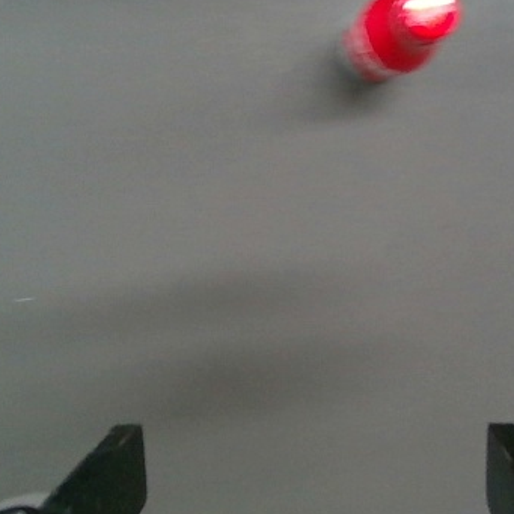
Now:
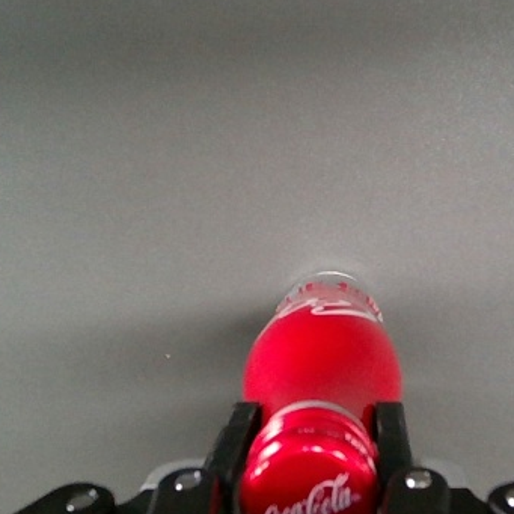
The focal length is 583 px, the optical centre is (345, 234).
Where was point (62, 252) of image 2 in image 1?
[235, 0]
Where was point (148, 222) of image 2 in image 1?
out of view
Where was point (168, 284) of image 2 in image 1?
[303, 21]
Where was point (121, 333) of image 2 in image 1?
[275, 54]
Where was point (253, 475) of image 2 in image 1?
moved
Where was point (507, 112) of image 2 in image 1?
out of view
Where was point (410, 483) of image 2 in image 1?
on the gripper
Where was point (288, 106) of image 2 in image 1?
out of view
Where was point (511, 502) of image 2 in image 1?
on the gripper
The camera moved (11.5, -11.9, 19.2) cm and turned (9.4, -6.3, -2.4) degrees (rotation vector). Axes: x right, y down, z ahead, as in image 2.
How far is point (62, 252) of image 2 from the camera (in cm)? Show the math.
Match in image 1: (235, 0)
Lens distortion: small
Without the rotation = (235, 0) rotated by (-9.4, 6.3, 2.4) degrees = (311, 105)
Parallax in x = 311 - 62 = 249 px
Pixels from centre = 311 - 345 = -34 px
Depth = (focal length * move right - pixels from centre * move ahead) / parallax = (583 * 11.5 - (-34) * 19.2) / 249 = (6704.5 - (-652.8)) / 249 = 7357.3 / 249 = 29.5 cm
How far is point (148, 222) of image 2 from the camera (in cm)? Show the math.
Match in image 1: out of view, so can't triangulate
Depth by eye ~ 29.6 cm
